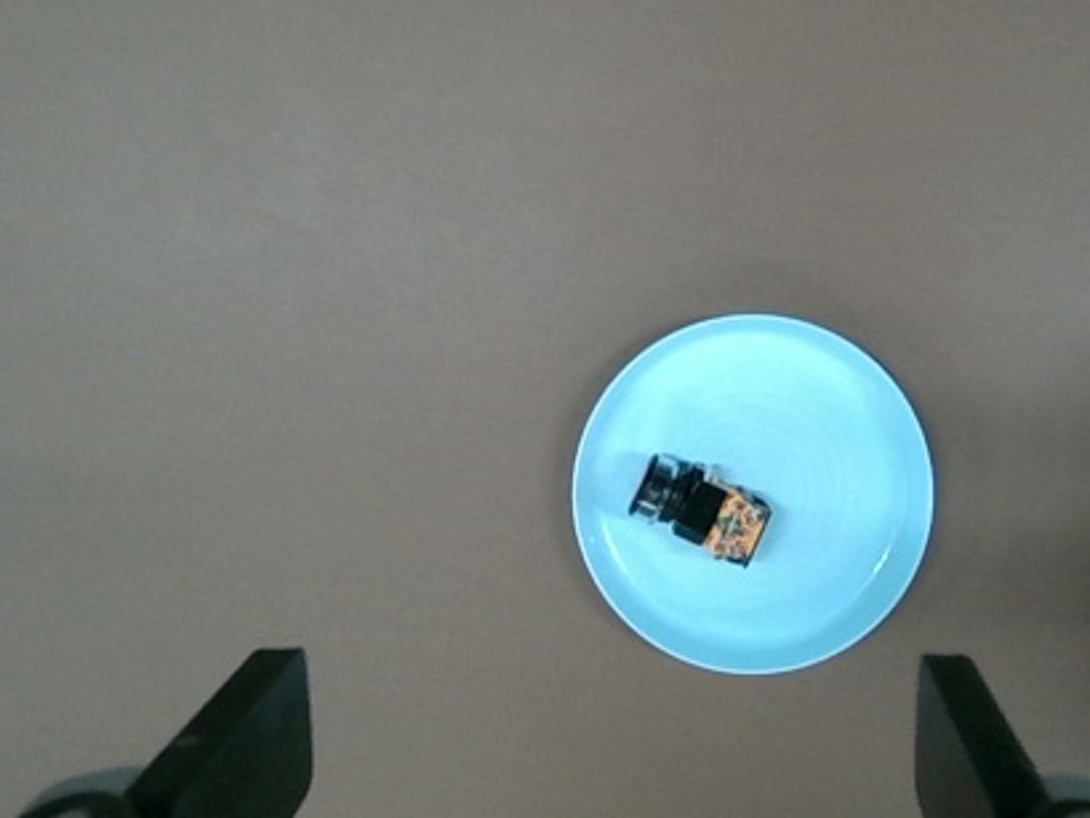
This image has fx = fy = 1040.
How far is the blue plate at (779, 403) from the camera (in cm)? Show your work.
Actual size ≈ 18.6 cm
Opposite edges: (752, 315), (752, 672)
Apparent size = 672 − 315 = 357 px
Distance = focal length × actual size / apparent size = 1040 × 18.6 / 357 = 54.2 cm
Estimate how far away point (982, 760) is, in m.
0.12
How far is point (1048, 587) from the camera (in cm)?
55.0
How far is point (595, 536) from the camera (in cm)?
53.9
